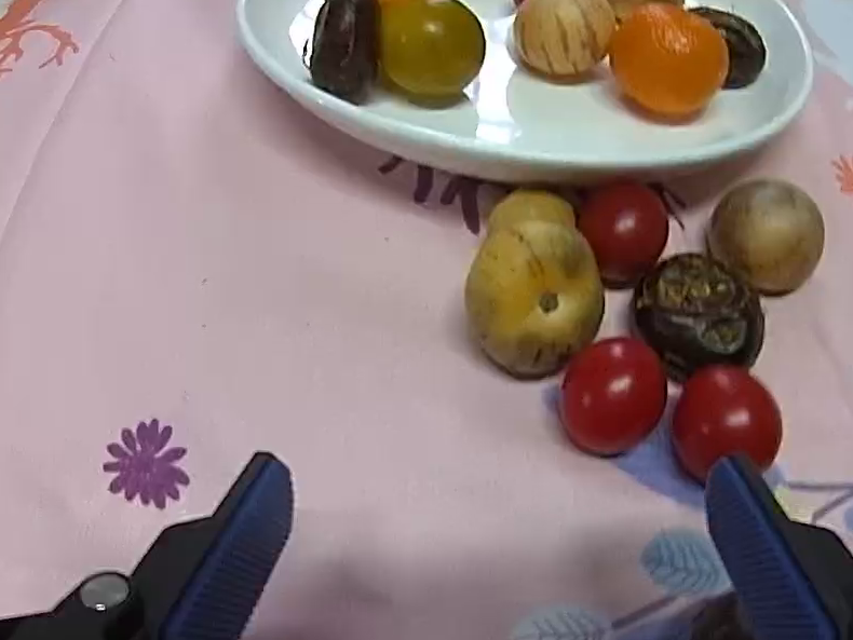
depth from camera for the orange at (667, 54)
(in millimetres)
232 mm
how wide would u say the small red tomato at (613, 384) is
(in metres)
0.028 m
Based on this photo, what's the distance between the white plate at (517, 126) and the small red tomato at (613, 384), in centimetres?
11.9 cm
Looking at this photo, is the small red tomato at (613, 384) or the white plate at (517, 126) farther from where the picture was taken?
The white plate
